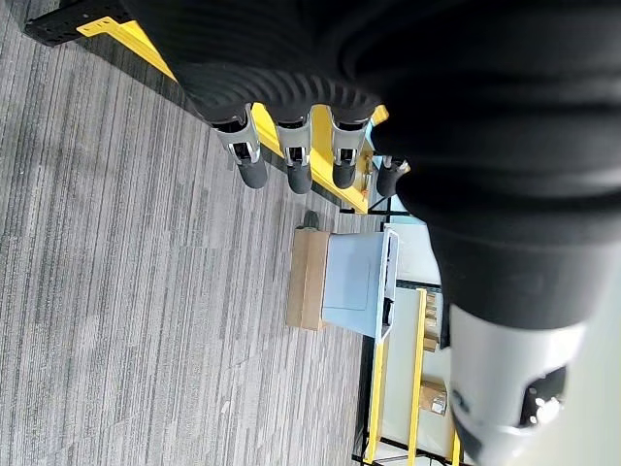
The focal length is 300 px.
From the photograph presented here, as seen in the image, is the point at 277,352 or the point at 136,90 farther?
the point at 277,352

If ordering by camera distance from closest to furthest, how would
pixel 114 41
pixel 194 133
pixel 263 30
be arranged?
pixel 263 30
pixel 114 41
pixel 194 133

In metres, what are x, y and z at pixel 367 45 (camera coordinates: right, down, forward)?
(0.009, -0.038, 0.056)

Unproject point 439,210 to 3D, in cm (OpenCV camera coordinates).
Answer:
(2.6, -0.9, 6.5)

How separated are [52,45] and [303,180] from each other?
537 mm

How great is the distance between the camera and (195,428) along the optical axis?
34.49 inches

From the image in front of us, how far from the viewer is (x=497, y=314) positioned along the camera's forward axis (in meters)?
0.068

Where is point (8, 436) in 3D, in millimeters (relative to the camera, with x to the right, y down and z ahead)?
(-502, 302, 482)

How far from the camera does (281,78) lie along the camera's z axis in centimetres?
7.8

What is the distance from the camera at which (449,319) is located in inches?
3.27

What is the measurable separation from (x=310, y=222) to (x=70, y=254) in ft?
2.848

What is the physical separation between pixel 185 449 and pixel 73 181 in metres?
0.754

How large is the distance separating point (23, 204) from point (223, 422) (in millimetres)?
835

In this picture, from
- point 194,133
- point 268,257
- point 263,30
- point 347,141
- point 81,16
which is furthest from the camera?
point 268,257

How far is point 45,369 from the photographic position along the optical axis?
0.523 metres

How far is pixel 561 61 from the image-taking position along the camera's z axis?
4.3 cm

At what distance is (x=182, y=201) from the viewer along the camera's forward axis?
2.369ft

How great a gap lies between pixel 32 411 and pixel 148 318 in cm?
23.8

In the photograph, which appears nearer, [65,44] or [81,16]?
[81,16]

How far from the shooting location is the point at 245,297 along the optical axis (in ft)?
3.263

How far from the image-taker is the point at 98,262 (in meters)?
0.578

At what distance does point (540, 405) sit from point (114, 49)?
0.738 m

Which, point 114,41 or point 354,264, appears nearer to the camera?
point 114,41
